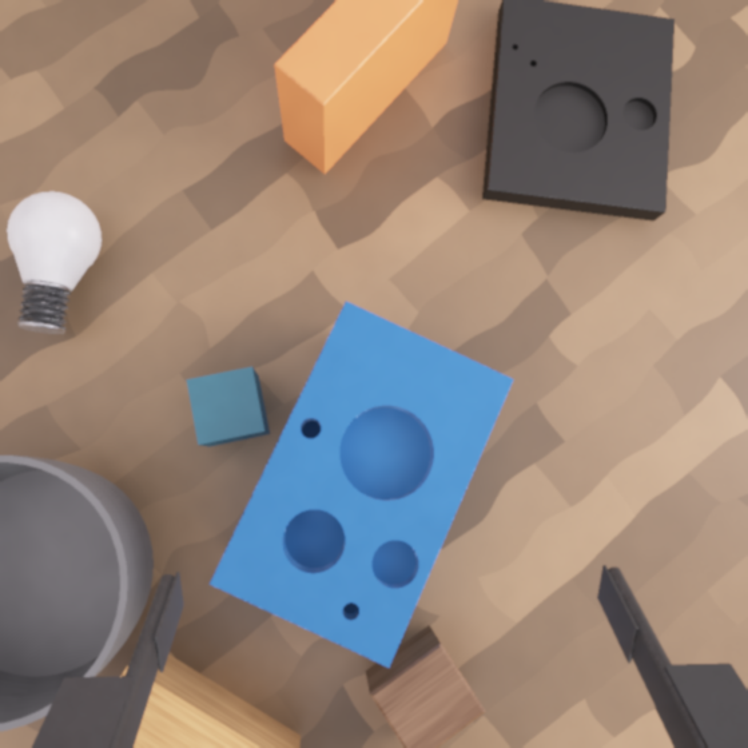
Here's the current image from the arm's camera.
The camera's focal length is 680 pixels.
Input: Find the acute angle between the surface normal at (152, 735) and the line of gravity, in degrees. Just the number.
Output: 0
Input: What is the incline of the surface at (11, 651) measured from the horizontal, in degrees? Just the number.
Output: 0
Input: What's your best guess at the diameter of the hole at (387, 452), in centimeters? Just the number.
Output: 5
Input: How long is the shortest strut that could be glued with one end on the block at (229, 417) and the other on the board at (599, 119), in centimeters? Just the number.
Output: 18
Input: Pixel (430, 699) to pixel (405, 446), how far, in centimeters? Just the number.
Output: 13
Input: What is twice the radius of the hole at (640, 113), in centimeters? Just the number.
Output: 2
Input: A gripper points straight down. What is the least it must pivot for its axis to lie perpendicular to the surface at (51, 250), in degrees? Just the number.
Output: 36
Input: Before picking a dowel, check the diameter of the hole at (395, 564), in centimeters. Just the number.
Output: 2
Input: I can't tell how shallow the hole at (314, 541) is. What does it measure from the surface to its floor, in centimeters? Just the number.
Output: 2
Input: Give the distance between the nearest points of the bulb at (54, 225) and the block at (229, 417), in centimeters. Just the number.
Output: 8
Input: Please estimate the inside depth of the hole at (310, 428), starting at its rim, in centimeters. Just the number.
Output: 2
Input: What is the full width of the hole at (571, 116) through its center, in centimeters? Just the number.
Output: 5
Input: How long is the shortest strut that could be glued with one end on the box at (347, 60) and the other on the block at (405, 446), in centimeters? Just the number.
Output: 10
